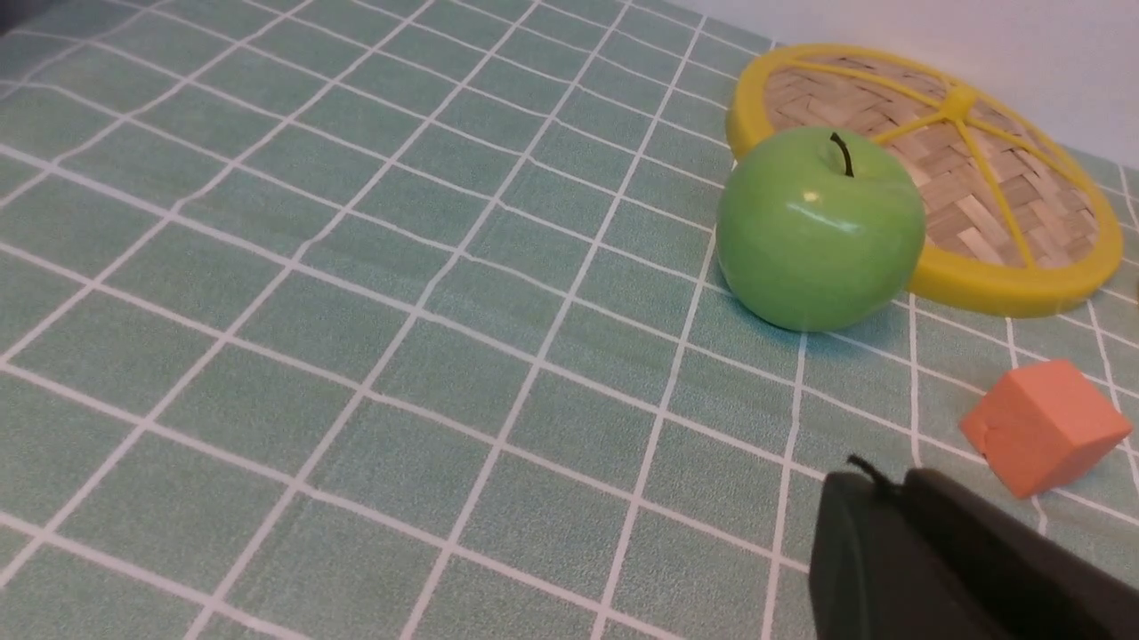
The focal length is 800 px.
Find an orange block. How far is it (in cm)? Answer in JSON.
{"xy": [1042, 425], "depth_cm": 28.8}
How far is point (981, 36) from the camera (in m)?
0.50
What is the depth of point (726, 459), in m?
0.28
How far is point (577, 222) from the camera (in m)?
0.35
